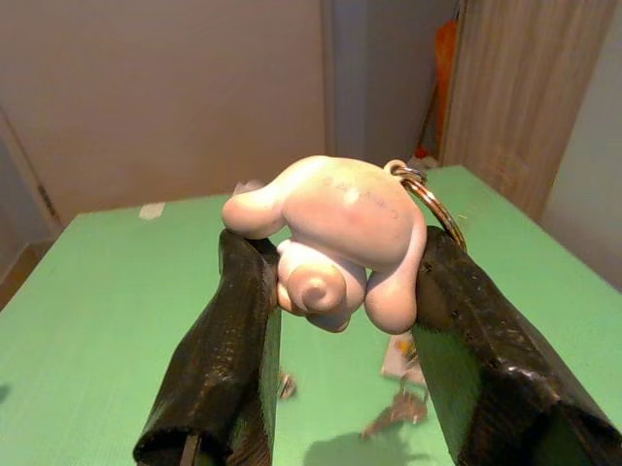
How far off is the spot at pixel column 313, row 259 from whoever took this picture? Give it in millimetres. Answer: 81 millimetres or so.
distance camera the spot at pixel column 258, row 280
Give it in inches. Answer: Approximately 3.0 inches.
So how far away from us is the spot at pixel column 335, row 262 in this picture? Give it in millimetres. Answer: 81 millimetres or so.
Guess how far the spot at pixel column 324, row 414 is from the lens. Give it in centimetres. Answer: Approximately 26.5 centimetres.
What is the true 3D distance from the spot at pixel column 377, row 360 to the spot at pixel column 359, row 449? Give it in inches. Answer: That's roughly 2.8 inches.
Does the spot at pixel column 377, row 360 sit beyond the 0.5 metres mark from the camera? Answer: No.
